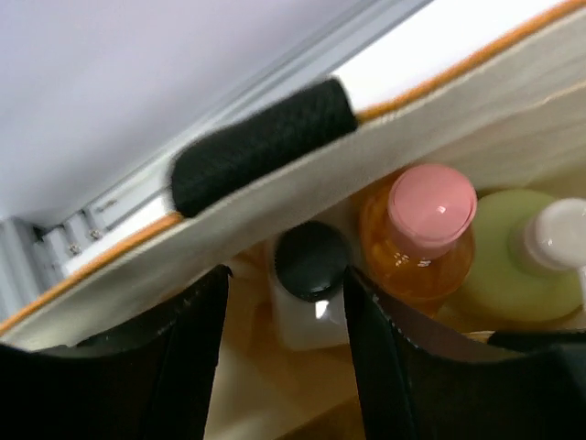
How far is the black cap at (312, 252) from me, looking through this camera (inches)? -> I'd estimate 6.3in.
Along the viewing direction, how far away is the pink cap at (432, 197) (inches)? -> About 5.0in.
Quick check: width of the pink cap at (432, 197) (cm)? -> About 2.9cm.
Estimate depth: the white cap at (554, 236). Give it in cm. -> Depth: 14.9cm.
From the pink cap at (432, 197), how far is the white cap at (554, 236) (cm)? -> roughly 6.6cm
